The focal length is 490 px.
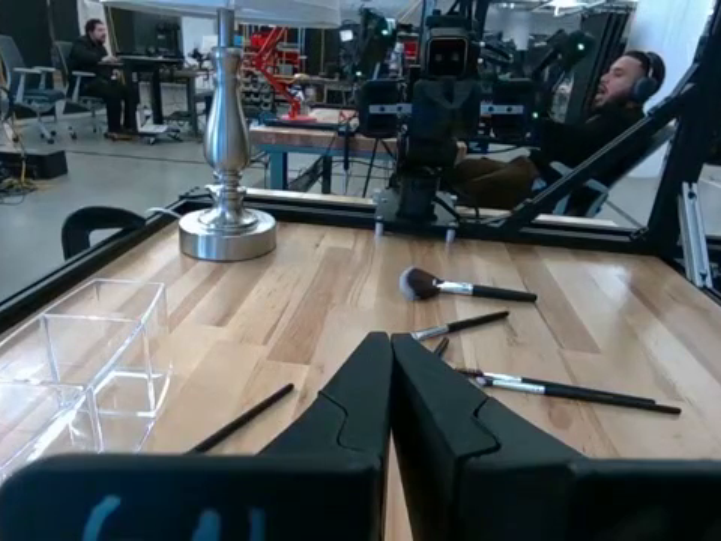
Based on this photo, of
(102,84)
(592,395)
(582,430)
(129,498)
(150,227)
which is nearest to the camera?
(129,498)

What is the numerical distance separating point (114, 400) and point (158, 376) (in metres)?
0.038

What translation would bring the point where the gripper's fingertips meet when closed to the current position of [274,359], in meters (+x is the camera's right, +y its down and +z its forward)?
(-0.082, 0.056, 0.302)

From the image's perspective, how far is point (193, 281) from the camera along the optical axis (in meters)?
0.545

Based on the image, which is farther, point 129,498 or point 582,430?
point 582,430

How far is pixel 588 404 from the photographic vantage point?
15.04 inches

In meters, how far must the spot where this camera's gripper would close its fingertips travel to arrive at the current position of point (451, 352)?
0.346

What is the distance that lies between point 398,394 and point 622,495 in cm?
5.4

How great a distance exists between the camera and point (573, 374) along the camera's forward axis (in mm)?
422

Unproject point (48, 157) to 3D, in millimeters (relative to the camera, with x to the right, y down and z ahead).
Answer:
(-2655, -965, 4070)

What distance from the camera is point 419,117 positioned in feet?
1.779

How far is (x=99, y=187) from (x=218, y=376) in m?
4.228

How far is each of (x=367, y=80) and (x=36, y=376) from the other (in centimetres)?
43.4

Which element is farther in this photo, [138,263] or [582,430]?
[138,263]

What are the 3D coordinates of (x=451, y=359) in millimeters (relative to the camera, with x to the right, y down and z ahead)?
(80, 79, 430)

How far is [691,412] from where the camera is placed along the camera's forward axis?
1.247ft

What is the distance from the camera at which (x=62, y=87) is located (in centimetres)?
482.5

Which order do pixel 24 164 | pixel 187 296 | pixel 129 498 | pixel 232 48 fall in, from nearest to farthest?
pixel 129 498
pixel 187 296
pixel 232 48
pixel 24 164

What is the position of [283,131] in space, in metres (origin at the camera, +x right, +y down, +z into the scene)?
(-0.277, -0.495, 1.737)

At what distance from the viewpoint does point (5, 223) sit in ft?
10.193

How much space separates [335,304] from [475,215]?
360mm

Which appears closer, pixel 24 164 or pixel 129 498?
pixel 129 498

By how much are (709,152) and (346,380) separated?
0.771m

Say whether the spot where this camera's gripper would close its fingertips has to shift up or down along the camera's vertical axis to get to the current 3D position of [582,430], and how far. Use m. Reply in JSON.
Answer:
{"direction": "down", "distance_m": 0.096}

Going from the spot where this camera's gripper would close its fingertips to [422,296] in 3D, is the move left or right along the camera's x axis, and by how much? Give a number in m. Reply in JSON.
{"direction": "right", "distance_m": 0.061}

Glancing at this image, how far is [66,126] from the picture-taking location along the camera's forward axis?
5145 millimetres

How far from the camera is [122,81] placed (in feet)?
16.259
